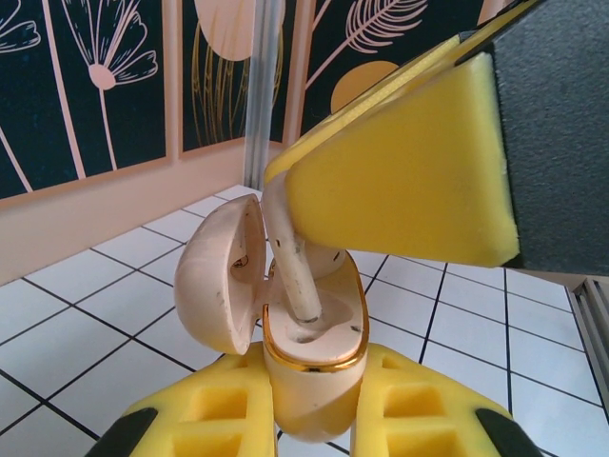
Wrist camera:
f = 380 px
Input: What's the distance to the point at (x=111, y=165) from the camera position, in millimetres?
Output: 568
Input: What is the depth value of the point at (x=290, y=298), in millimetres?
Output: 75
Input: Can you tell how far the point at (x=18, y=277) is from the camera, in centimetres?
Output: 48.8
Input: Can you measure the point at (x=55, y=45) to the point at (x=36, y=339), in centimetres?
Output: 34.3
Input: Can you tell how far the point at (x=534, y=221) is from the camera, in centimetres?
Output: 6.1
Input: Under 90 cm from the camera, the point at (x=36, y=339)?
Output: Yes
